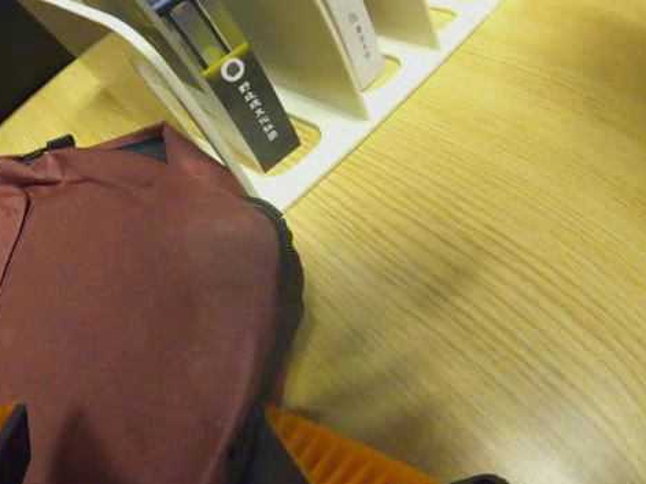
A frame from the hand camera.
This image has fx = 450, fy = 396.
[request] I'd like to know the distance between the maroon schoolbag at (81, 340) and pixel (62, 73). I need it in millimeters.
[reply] approximately 469 mm
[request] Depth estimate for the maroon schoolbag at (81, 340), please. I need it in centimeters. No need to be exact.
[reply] approximately 17 cm
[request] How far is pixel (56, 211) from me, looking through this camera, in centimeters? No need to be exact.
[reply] approximately 21 cm
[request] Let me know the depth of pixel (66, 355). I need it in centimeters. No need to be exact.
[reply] approximately 17 cm
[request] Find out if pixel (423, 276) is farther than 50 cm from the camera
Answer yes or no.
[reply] no
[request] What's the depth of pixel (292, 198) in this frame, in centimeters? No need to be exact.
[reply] approximately 23 cm
